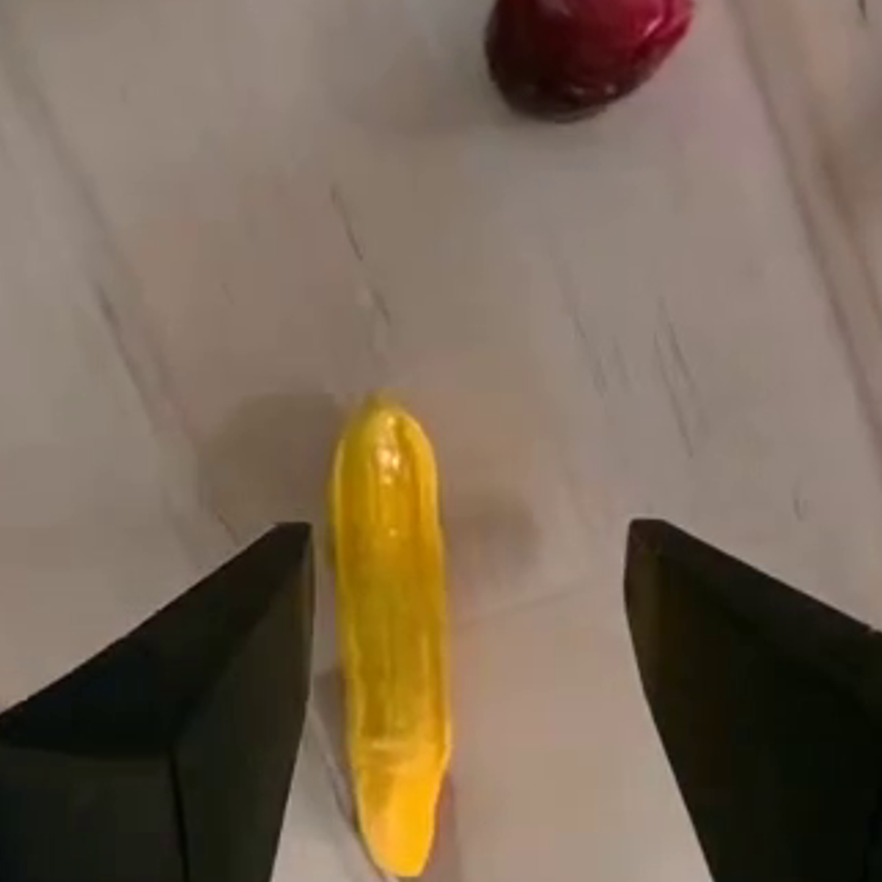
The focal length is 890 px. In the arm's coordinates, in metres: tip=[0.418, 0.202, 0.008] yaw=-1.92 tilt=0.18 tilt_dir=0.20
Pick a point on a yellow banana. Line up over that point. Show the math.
Yellow banana: at (391, 630)
Going straight down, the gripper lands at: (483, 527)
Offset right in the image ≈ -0.011 m
Offset up in the image ≈ -0.010 m
Image right, in the arm's axes = (cos(yaw), sin(yaw)) = (cos(-1.92), sin(-1.92)) = (-0.342, -0.940)
Image up, in the arm's axes = (-sin(yaw), cos(yaw)) = (0.940, -0.342)
Move = offset right × image right + offset up × image up = -0.011 × (-0.342, -0.940) + (-0.010) × (0.940, -0.342) = (-0.006, 0.014) m
New position = tip + move = (0.418, 0.202) + (-0.006, 0.014) = (0.412, 0.216) m
Distance to move = √((-0.006)² + 0.014²) = 0.015 m
Lined up before moving (within 0.02 m)? 0.015 < 0.02, so yes
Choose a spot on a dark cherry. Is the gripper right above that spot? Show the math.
Dark cherry: at (589, 12)
Going straight down, the gripper lands at: (483, 527)
Offset right in the image ≈ 0.010 m
Offset up in the image ≈ 0.061 m
Image right, in the arm's axes = (cos(yaw), sin(yaw)) = (cos(-1.92), sin(-1.92)) = (-0.342, -0.940)
Image up, in the arm's axes = (-sin(yaw), cos(yaw)) = (0.940, -0.342)
Move = offset right × image right + offset up × image up = 0.010 × (-0.342, -0.940) + 0.061 × (0.940, -0.342) = (0.054, -0.030) m
New position = tip + move = (0.418, 0.202) + (0.054, -0.030) = (0.472, 0.172) m
Distance to move = √(0.054² + (-0.030)²) = 0.062 m
Lined up (within 0.02 m)? 0.062 ≥ 0.02, so no
